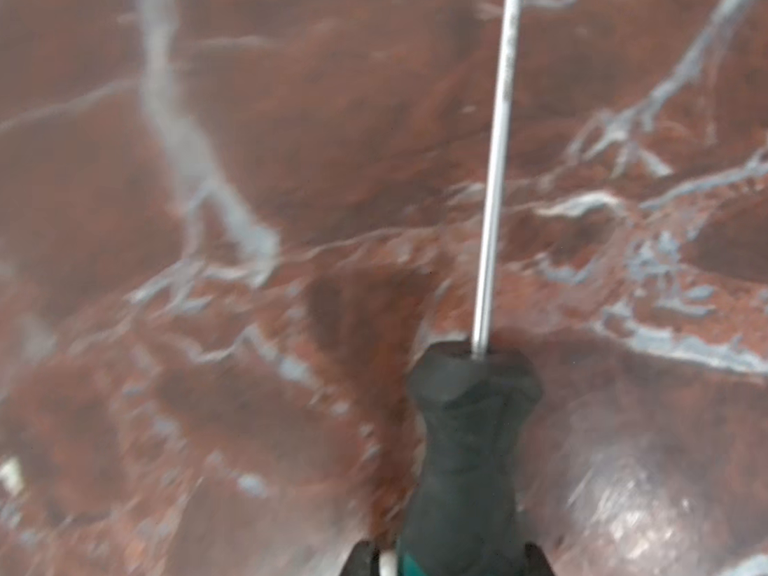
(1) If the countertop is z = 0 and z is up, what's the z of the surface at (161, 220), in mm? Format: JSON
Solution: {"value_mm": 0}
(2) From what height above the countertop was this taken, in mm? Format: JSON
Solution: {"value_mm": 94}
